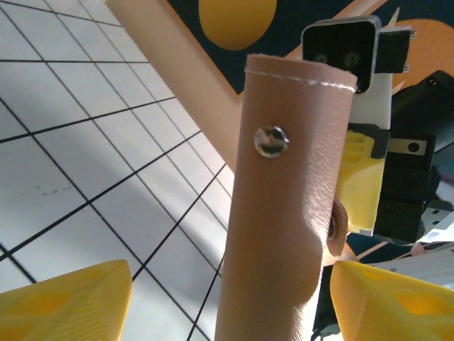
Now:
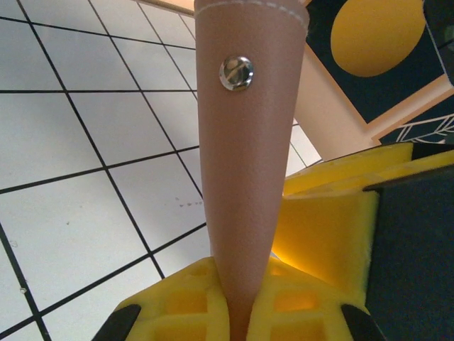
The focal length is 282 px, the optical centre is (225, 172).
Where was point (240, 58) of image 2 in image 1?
moved
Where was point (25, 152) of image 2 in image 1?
out of view
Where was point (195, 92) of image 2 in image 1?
[50, 63]
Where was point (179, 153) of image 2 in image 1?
[35, 136]
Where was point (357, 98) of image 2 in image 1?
[227, 71]
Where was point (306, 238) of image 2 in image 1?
moved
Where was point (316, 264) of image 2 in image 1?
moved
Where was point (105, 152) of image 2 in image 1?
out of view
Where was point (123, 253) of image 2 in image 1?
out of view
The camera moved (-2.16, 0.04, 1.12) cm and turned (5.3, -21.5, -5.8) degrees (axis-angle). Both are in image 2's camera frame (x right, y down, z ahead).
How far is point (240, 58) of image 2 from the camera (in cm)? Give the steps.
In image 1: it moved, so can't triangulate
Depth: about 5.3 cm
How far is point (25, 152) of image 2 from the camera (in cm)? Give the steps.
In image 1: out of view, so can't triangulate
Depth: about 24.8 cm
